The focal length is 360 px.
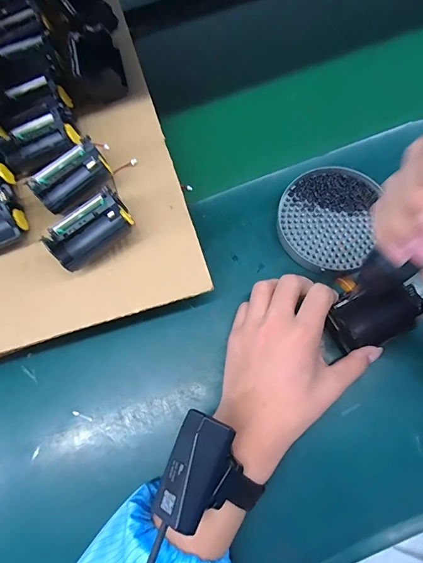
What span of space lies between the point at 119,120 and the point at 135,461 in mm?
343

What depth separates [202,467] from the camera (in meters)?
0.234

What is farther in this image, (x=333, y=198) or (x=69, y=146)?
(x=333, y=198)

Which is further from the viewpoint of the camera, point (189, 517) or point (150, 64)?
point (150, 64)

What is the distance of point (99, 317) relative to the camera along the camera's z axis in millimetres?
306

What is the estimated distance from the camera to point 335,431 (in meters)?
0.330

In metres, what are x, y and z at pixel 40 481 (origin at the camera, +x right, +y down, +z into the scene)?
(-0.157, 0.184, 0.333)

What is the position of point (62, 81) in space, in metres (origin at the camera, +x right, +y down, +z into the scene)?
(-0.161, -0.217, 0.392)

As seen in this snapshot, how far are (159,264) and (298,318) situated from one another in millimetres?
130

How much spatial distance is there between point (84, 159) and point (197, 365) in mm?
227

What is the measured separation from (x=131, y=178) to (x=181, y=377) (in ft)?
0.658

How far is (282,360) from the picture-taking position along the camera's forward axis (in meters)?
0.277

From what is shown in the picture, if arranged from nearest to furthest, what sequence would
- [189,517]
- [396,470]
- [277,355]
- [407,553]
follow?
[189,517]
[277,355]
[396,470]
[407,553]

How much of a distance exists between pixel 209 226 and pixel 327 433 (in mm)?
235

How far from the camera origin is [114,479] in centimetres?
33.6

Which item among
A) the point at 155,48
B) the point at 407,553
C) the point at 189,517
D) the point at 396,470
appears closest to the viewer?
the point at 189,517

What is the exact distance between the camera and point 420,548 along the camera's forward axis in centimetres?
37.7

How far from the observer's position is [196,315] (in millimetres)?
357

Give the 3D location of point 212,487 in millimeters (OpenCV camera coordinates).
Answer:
(1, 136, 238)

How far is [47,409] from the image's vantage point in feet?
1.118

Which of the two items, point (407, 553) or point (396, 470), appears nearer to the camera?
point (396, 470)

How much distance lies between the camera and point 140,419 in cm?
33.4

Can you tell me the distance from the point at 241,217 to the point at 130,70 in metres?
0.211
